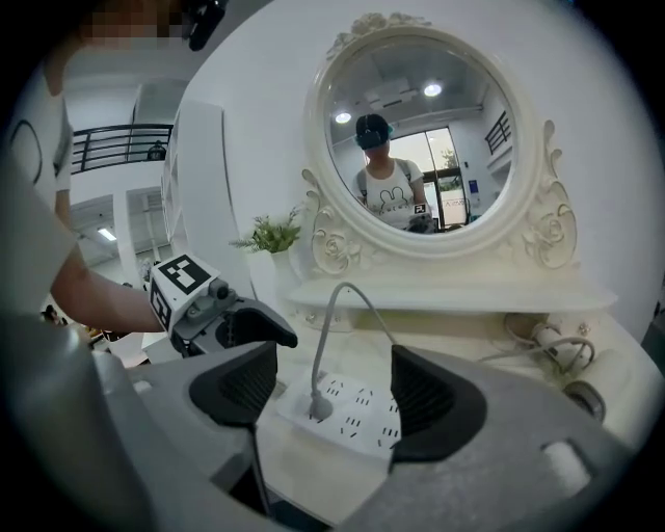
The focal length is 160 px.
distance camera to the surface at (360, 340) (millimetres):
313
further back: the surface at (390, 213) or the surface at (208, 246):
surface at (208, 246)
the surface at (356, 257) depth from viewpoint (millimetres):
402
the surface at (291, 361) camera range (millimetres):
292
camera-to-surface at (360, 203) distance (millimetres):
371
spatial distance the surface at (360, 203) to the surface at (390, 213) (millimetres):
78
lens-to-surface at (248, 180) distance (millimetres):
576
